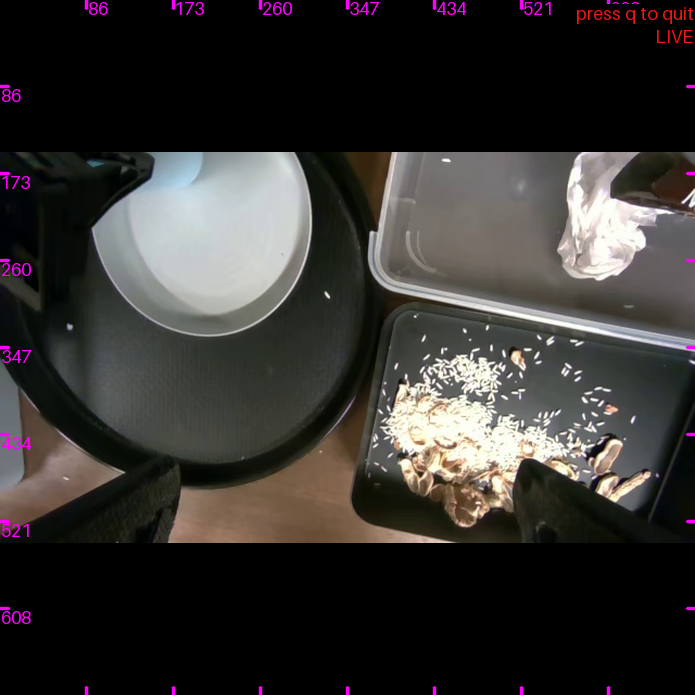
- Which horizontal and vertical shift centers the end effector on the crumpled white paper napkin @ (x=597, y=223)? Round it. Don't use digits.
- right by sixteen centimetres, then up by five centimetres
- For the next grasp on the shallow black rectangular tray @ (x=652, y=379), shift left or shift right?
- right
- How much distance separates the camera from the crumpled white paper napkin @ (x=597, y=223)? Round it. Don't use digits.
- twenty-two centimetres
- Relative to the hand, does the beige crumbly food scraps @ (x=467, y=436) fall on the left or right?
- right
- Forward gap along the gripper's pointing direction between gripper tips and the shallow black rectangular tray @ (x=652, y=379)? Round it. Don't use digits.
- eighteen centimetres
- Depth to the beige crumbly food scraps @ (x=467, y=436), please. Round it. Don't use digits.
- thirty centimetres
